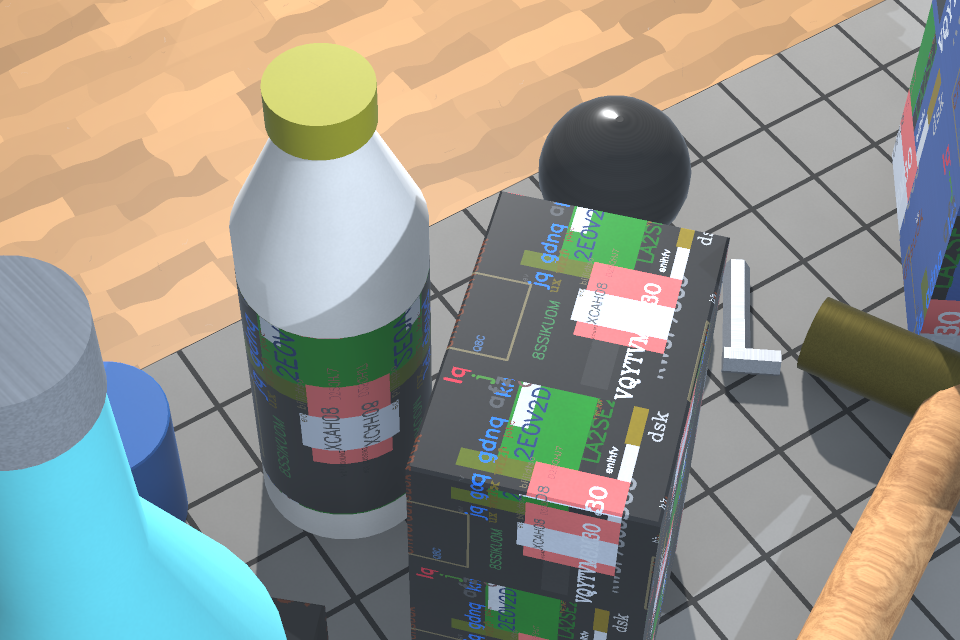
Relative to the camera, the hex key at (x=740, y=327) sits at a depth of 26.6 inches.
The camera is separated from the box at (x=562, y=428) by 18.4 inches.
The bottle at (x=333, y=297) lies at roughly 20.9 inches from the camera.
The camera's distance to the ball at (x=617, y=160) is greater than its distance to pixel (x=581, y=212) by 6.2 inches.
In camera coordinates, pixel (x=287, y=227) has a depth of 20.6 inches.
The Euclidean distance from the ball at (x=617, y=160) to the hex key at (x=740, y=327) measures 2.8 inches.
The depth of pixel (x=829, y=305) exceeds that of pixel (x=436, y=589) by 6.1 inches.
